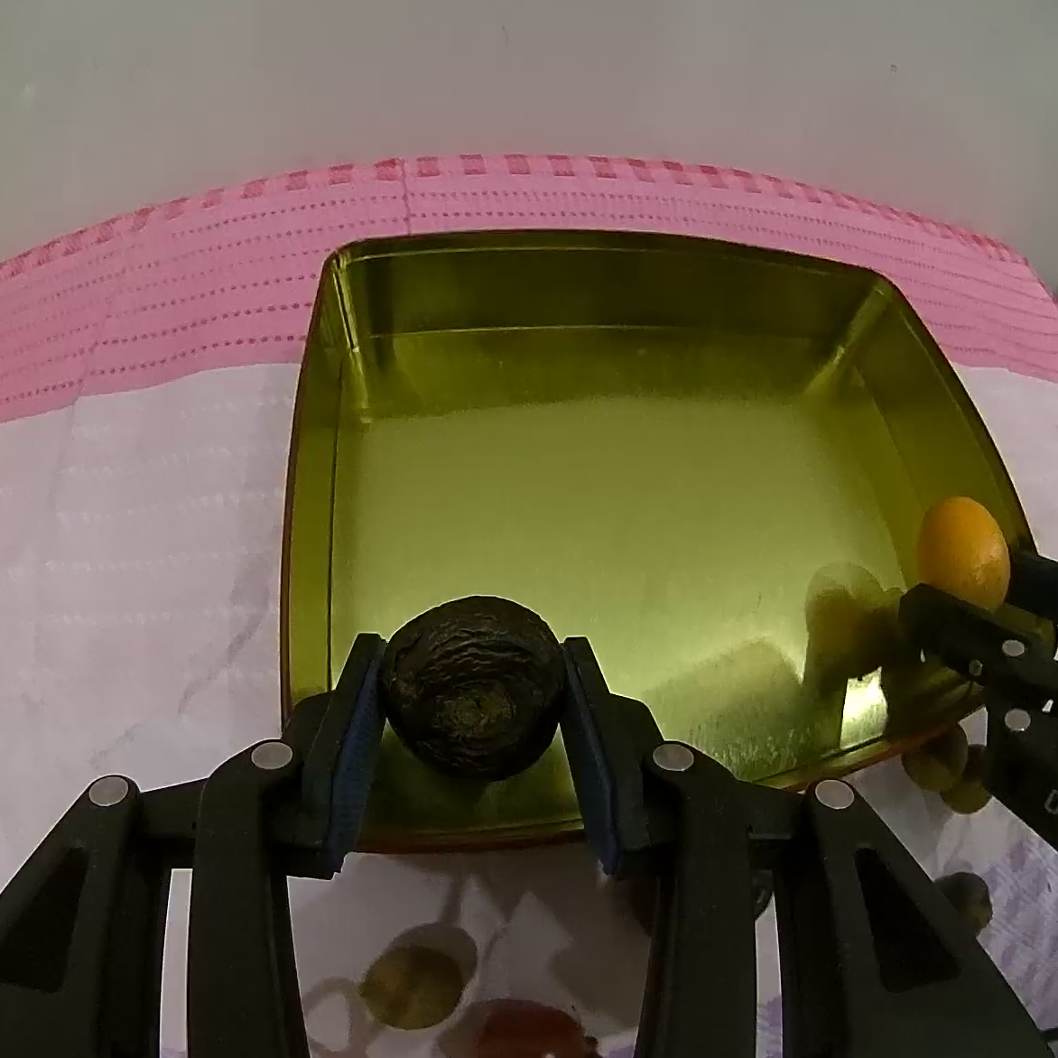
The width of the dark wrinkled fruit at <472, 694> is 4 cm.
